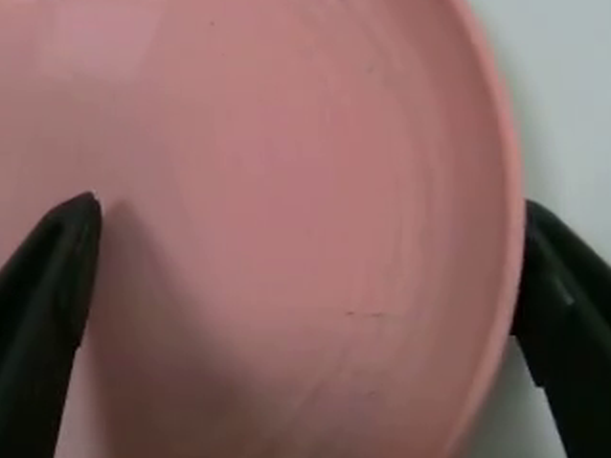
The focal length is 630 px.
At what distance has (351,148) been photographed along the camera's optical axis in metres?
0.12

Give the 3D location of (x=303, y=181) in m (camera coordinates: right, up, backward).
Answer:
(-0.001, 0.009, -0.124)

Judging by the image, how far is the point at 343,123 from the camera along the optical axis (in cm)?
12.4

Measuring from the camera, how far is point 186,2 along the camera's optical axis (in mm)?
132

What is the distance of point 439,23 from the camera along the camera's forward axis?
0.381ft

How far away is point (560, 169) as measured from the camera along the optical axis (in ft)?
0.40

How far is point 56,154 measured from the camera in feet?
0.42

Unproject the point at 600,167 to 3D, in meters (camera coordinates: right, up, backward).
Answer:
(0.054, 0.011, -0.121)

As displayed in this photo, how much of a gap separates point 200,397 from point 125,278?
28mm

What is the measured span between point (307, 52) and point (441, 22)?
0.03 m

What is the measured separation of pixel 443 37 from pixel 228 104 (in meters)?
0.04

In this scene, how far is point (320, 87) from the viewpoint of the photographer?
126mm

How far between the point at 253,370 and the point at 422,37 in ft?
0.23

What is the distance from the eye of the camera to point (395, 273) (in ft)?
0.38

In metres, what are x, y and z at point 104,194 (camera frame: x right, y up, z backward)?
(-0.042, 0.007, -0.126)

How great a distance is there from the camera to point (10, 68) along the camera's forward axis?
0.13 meters

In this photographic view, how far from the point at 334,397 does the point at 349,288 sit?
0.02m
